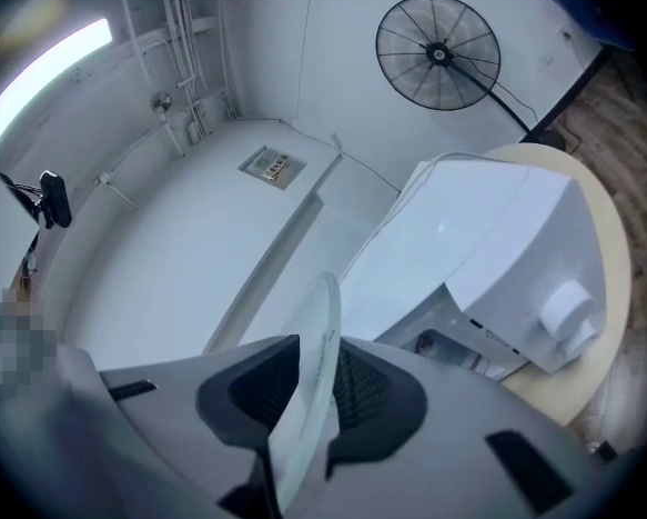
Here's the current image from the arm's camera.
> Can you tell how far the point at 341,112 is from the camera in m? A rough figure will do.
1.3m
> At what distance from the camera does the point at 229,109 appear in m? A rough figure will do.
1.5m
> what's the gap in depth from the point at 163,221 to the point at 312,167
In m, please. A rough figure will do.
0.5m
